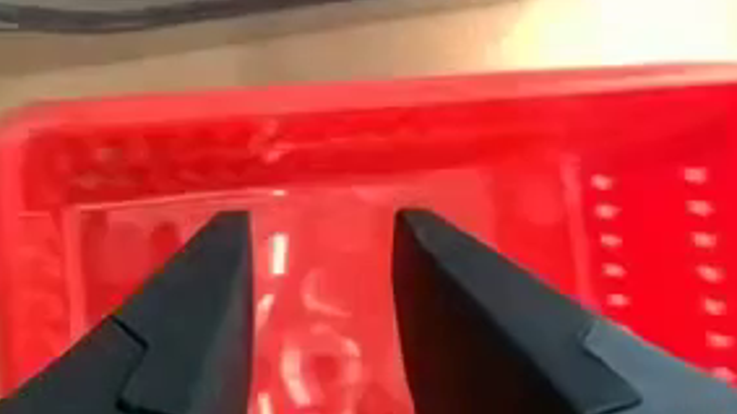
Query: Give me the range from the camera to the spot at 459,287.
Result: The spot at 459,287 sits about 8.6cm away.
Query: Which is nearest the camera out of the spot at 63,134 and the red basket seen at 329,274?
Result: The spot at 63,134 is the nearer one.
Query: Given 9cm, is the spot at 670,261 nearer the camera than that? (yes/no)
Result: No
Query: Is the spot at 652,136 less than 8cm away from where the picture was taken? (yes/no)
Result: No
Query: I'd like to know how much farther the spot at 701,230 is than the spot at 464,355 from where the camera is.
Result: The gap is 10.7cm.
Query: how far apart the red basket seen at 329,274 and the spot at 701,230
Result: They're about 8.8cm apart.
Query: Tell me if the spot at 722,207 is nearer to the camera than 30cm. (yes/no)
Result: Yes
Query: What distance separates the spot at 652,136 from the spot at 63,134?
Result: It's about 13.1cm.
